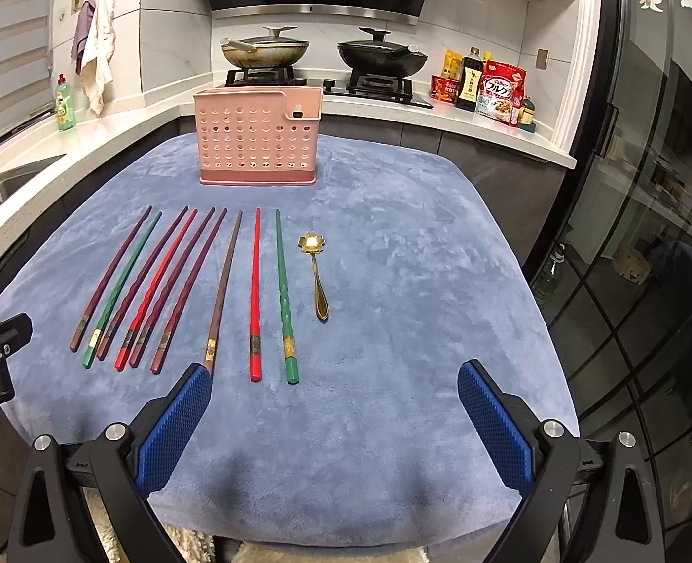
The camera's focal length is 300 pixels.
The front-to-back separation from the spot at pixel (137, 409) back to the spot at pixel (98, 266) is 0.095 meters.
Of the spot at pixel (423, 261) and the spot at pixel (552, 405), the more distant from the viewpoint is the spot at pixel (423, 261).
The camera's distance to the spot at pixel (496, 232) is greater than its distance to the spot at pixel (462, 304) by 0.120 meters.
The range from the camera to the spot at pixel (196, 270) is 0.285 meters.
